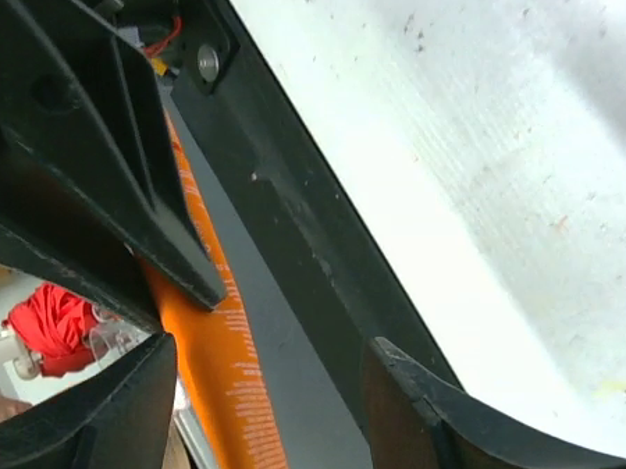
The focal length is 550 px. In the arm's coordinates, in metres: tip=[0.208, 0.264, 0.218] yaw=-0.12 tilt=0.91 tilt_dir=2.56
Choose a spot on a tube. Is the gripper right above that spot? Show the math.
Tube: pixel (239, 408)
Going straight down, the gripper lands at: (597, 180)
Offset right in the picture ≈ -0.004 m
Offset up in the picture ≈ -0.020 m
Picture right, in the arm's axes = (cos(yaw), sin(yaw)) = (cos(-0.12), sin(-0.12)) = (0.993, -0.120)
Picture up, in the arm's axes = (-sin(yaw), cos(yaw)) = (0.120, 0.993)
Move = offset right · picture right + offset up · picture up = -0.004 · (0.993, -0.120) + (-0.020) · (0.120, 0.993) = (-0.006, -0.019) m
Goal = tip + move = (0.208, 0.264) + (-0.006, -0.019) = (0.202, 0.245) m
Distance to move = √((-0.006)² + (-0.019)²) = 0.01992 m
Lined up (within 0.02 m)? 0.01992 < 0.02, so yes
